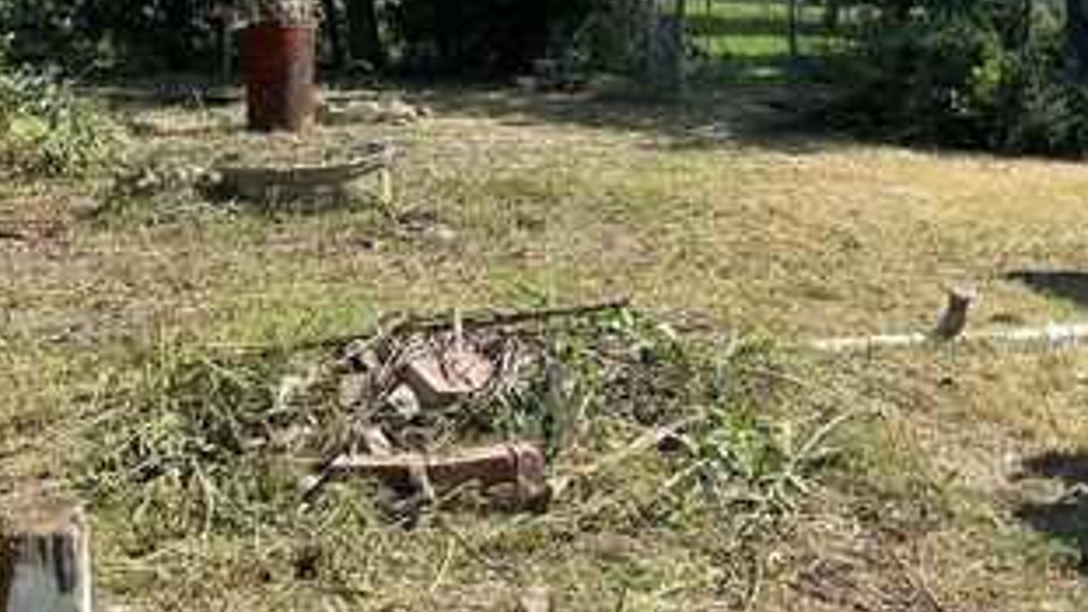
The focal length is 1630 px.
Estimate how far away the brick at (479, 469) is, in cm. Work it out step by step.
Opposite edges: (424, 472), (548, 472)
True size ≈ 33.0 cm
Apparent size = 548 - 424 = 124 px
Distance = focal length · true size / apparent size = 1630 · 33.0 / 124 = 433.8 cm
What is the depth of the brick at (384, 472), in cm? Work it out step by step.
Opposite edges: (328, 465), (427, 475)
True size ≈ 26.5 cm
Apparent size = √((427 - 328)² + (475 - 465)²) = 100 px
Distance = focal length · true size / apparent size = 1630 · 26.5 / 100 = 431.9 cm
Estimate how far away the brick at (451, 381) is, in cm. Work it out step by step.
Opposite edges: (400, 382), (493, 363)
True size ≈ 27.9 cm
Apparent size = √((493 - 400)² + (382 - 363)²) = 95 px
Distance = focal length · true size / apparent size = 1630 · 27.9 / 95 = 478.7 cm
